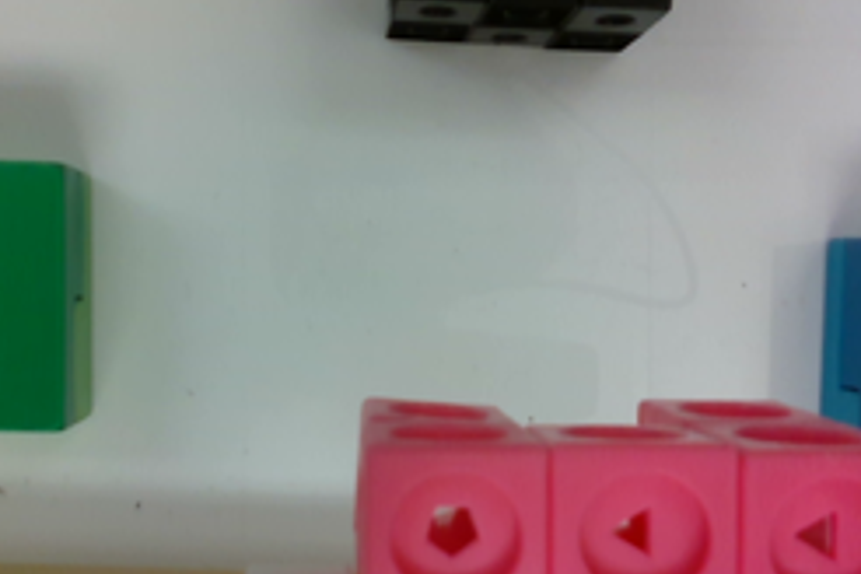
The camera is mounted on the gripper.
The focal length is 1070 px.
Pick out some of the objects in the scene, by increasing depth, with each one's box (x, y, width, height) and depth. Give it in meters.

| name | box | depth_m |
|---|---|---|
| black cube block | [388, 21, 81, 21] | 0.244 |
| black cube block | [550, 32, 87, 20] | 0.245 |
| black cube block | [469, 24, 87, 25] | 0.246 |

